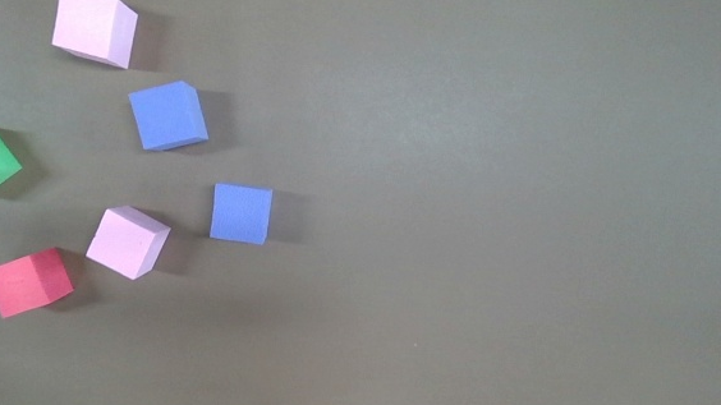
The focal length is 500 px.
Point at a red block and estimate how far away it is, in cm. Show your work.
Location: (32, 281)
Edges: (20, 258), (36, 307)
Apparent size = sqrt((36 - 20)^2 + (307 - 258)^2) = 52 px
True size: about 6.0 cm
Distance = focal length * true size / apparent size = 500 * 6.0 / 52 = 57.7 cm
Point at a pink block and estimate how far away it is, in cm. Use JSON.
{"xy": [95, 28], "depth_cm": 51.2}
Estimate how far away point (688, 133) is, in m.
0.584
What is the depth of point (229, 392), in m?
0.650
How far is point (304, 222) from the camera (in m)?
0.608
